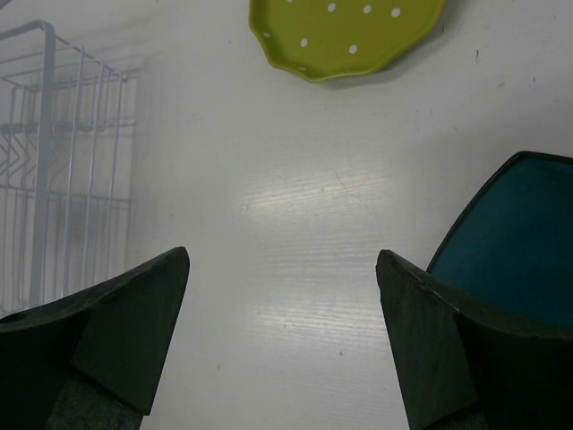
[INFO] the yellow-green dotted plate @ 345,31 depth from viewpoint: 305 millimetres.
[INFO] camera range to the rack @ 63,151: 530 millimetres.
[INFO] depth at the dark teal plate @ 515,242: 234 millimetres.
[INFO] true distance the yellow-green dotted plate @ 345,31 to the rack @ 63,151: 460 millimetres.
